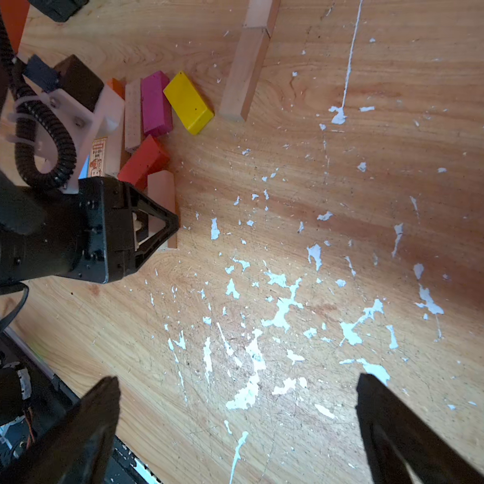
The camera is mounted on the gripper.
### On which side, left or right, of the fingers is the red block @ (149, 160)?
left

### How far forward until the jaws are level with the magenta block @ (157, 109)? Round it.
0.26 m

### how far should the hand go to the side and up or down to be in front of the magenta block @ (157, 109)
Round it.
0.09 m to the left, 0.07 m up

### Exercise: find the lateral displacement from the fingertips to the yellow block @ (195, 113). Round it.
0.05 m to the left

### How far off is the red block @ (149, 160) from whoever took this picture? Round it.
0.29 m

